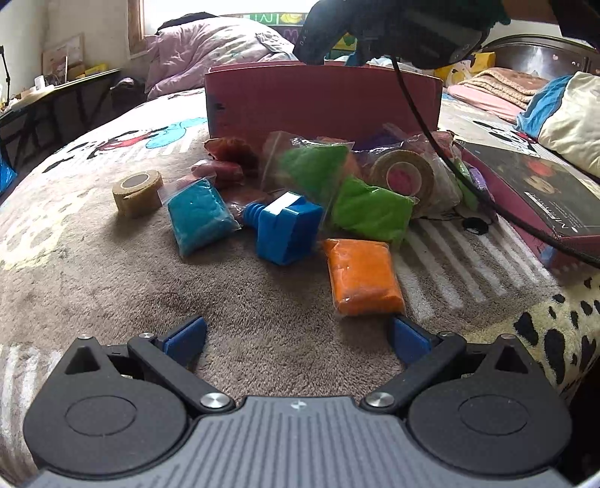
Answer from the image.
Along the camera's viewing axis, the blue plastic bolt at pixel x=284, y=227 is 15.9 cm out.
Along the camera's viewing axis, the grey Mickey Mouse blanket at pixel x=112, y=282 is 15.4 cm out.
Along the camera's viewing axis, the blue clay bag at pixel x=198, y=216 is 17.8 cm out.
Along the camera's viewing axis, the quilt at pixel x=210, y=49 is 96.5 cm out.
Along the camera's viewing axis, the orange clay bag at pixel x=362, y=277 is 14.4 cm out.
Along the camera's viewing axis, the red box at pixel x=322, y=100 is 24.7 cm out.
